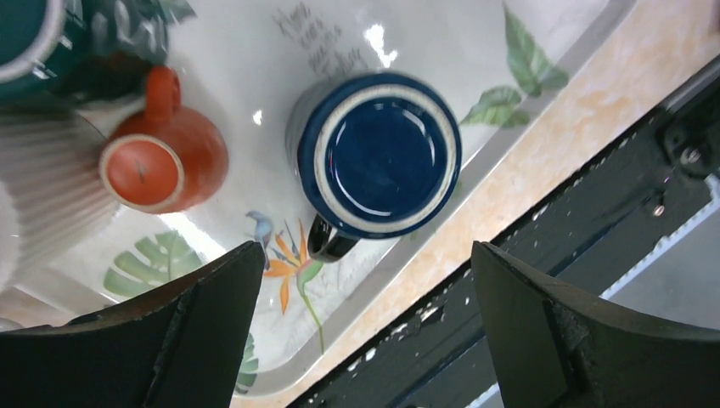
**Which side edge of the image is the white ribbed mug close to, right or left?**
left

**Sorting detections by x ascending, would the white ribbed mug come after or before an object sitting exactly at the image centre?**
before

